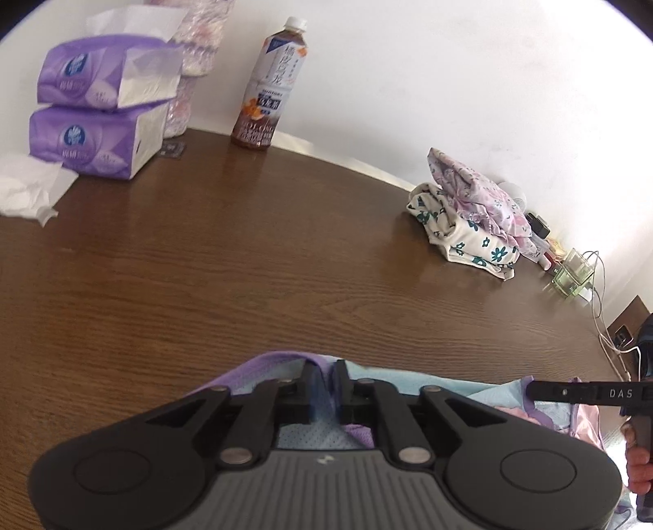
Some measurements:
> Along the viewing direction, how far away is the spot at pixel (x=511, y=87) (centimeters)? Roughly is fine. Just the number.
41
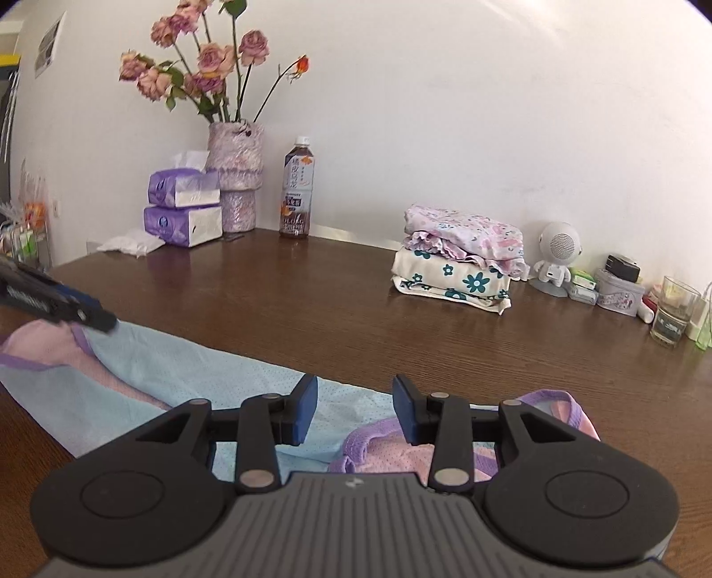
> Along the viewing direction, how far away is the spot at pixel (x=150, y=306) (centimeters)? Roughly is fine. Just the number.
34
